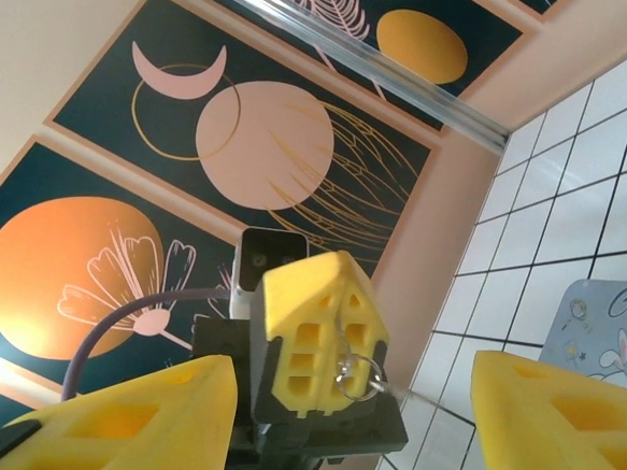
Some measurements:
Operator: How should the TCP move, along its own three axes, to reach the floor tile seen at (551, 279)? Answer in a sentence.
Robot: Measured from the fingertips in the tool frame, the floor tile seen at (551, 279) lies 0.230 m right, 0.201 m down and 0.329 m forward.
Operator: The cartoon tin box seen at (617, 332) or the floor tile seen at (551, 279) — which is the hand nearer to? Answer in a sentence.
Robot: Given the cartoon tin box and the floor tile seen at (551, 279), the closer one to the gripper is the cartoon tin box.
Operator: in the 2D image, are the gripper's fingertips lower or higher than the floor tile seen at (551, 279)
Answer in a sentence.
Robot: The gripper's fingertips are lower in the 2D image.
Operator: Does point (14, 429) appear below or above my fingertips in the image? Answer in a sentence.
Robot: In the image, point (14, 429) is below the fingertips.
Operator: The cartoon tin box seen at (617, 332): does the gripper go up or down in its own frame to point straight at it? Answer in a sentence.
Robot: In the gripper's own frame, the vertical direction toward the cartoon tin box seen at (617, 332) is down.
